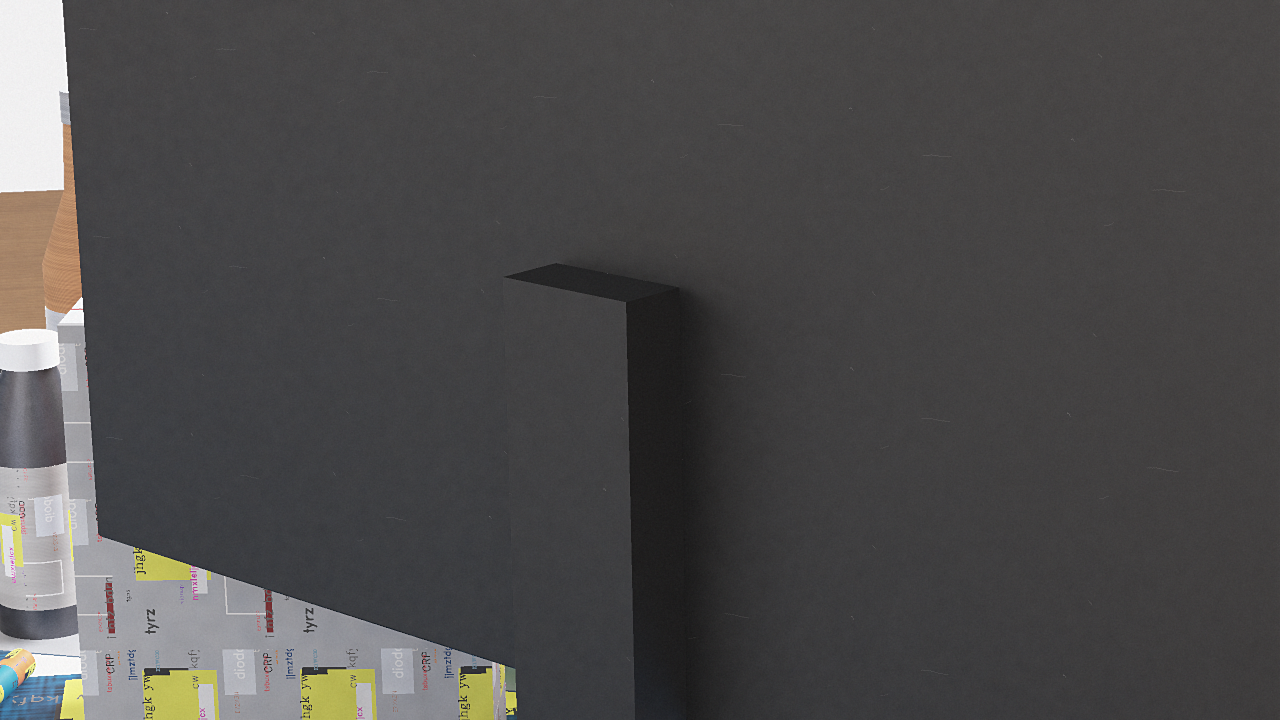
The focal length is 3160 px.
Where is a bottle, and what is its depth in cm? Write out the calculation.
Location: (34, 492)
Endpoints: (18, 330), (40, 639)
Size in the image = sqrt((40 - 18)**2 + (639 - 330)**2) = 310 px
Actual size ~ 14.9 cm
Depth = focal length * actual size / size in the image = 3160 * 14.9 / 310 = 151.9 cm
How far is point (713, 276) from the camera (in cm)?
100.1
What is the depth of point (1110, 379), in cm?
90.3
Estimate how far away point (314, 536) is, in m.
1.17
